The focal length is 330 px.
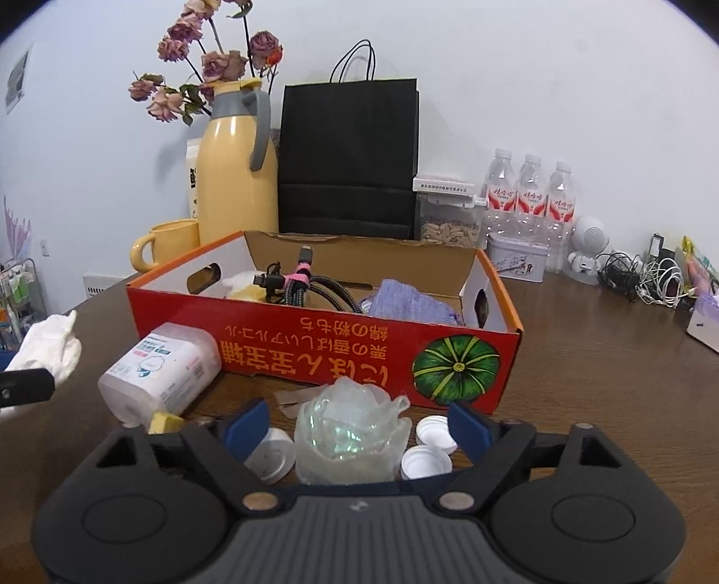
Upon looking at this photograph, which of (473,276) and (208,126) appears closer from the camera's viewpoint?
(473,276)

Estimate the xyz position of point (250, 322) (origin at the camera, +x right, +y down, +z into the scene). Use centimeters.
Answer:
(-7.8, -0.1, 23.0)

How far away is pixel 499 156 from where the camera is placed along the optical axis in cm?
53.6

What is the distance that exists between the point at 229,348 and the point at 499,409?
0.21 metres

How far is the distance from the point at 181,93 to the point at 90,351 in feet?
1.62

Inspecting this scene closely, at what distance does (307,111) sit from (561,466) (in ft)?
2.07

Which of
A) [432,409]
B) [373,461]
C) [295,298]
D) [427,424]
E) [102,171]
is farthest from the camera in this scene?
[102,171]

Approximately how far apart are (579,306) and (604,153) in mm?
369

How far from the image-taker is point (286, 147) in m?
0.55

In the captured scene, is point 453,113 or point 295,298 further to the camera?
point 453,113

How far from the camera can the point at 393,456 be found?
15.7 centimetres

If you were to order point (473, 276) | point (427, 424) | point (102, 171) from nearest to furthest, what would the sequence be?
point (427, 424), point (473, 276), point (102, 171)

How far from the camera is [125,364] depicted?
0.19m

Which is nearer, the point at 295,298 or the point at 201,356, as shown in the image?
the point at 201,356

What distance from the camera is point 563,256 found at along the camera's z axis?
0.58m

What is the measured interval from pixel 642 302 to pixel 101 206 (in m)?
1.51

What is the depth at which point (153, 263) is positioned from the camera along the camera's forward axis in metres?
0.49

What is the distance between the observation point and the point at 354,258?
430 mm

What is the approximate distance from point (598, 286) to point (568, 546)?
675 mm

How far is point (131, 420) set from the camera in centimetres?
19.2

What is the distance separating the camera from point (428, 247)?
0.40 meters

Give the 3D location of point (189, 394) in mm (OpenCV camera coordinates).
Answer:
(-121, 50, 211)

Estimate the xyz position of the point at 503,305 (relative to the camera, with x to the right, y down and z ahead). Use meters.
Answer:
(0.111, -0.014, 0.243)
